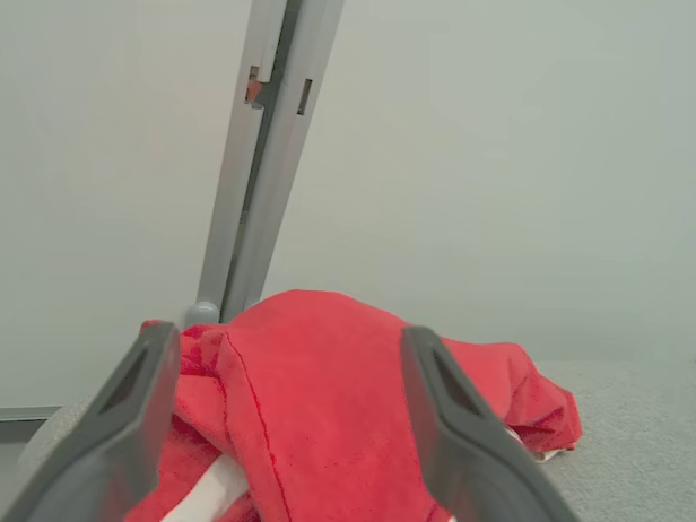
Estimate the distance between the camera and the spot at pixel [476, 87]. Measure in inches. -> ~24.8 inches
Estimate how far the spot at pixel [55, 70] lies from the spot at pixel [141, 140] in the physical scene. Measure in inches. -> ~3.7 inches
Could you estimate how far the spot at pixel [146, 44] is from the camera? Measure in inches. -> ~18.6 inches
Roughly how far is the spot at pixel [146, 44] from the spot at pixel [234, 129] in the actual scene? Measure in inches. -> ~4.4 inches
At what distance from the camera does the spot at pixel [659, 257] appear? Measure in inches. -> ~36.0 inches
